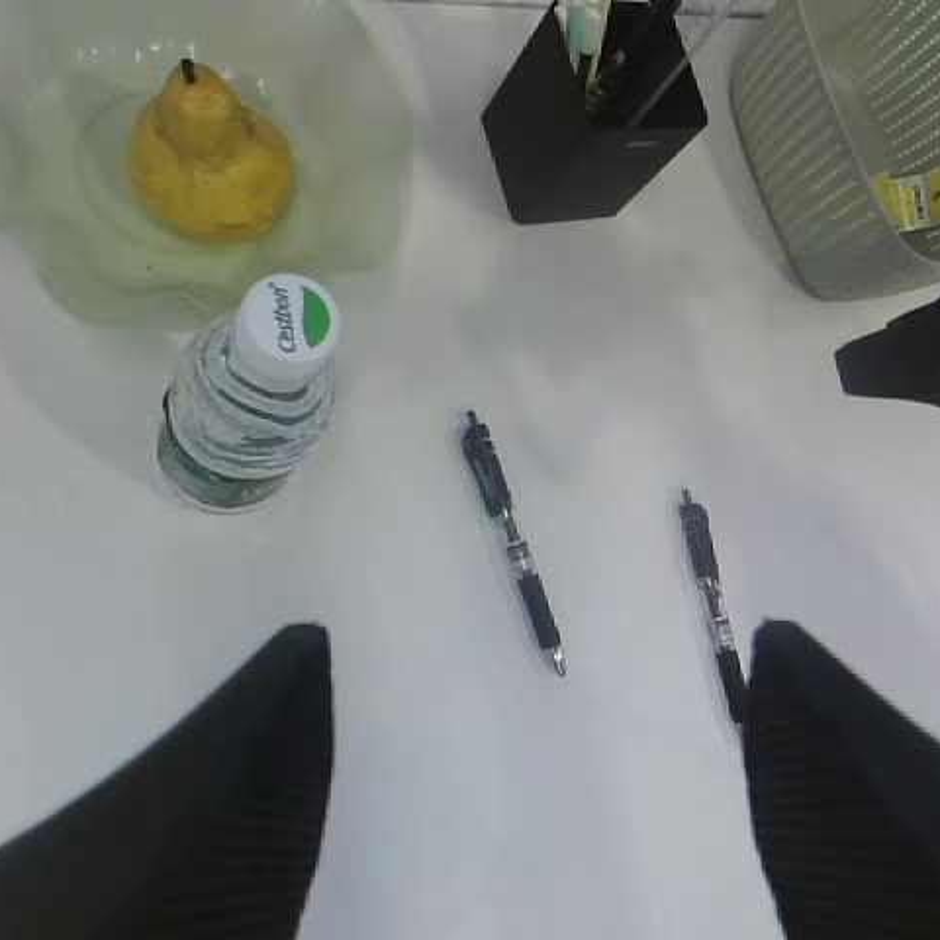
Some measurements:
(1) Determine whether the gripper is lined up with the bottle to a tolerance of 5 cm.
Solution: no
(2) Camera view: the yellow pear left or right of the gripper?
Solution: left
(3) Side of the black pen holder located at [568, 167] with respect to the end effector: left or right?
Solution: right
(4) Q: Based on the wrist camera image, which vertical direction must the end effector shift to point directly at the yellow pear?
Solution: up
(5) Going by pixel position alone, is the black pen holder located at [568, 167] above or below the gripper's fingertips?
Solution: above
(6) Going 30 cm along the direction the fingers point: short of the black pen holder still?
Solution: yes
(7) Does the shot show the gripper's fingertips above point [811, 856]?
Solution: yes
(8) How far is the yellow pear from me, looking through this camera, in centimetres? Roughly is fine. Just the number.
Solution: 44
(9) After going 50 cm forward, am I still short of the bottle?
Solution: no
